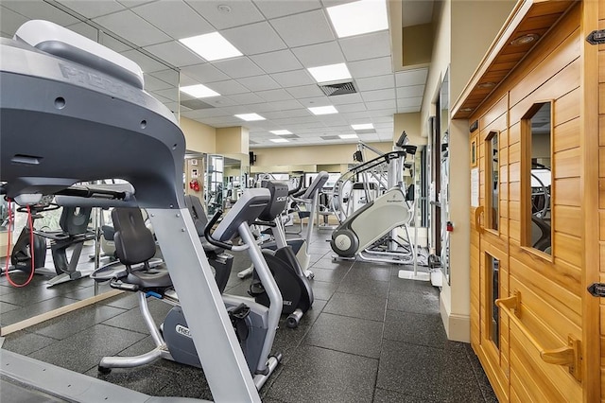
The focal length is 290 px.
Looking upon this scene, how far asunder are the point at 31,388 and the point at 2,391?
11cm

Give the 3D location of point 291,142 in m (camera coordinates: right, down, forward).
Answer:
(-0.42, -2.26, 11.16)

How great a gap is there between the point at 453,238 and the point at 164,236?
7.06 feet

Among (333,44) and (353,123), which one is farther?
(353,123)

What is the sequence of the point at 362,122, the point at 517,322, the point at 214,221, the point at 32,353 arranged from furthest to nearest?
1. the point at 362,122
2. the point at 32,353
3. the point at 214,221
4. the point at 517,322

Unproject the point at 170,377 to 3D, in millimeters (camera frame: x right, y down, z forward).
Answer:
(-830, 1110, 1838)

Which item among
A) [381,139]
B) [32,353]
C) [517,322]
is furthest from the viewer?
[381,139]

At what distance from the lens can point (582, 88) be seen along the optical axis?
32.4 inches

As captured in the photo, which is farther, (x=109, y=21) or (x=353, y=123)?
(x=353, y=123)

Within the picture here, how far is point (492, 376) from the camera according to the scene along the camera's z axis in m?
1.71

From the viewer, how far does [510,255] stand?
4.70 feet

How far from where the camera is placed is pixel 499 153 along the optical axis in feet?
5.16

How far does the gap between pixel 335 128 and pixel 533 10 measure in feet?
26.8

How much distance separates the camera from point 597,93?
2.60ft

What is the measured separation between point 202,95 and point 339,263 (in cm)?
438

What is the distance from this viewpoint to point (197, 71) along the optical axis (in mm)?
4883

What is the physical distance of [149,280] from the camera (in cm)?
180

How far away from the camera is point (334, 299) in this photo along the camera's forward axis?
3.27m

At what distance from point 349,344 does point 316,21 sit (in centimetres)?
348

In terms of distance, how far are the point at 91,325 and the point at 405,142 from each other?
4.95 m

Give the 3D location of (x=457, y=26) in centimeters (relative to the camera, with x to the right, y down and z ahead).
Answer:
(119, -135, 225)

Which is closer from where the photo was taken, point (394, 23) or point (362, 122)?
point (394, 23)

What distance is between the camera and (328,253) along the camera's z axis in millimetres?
5770
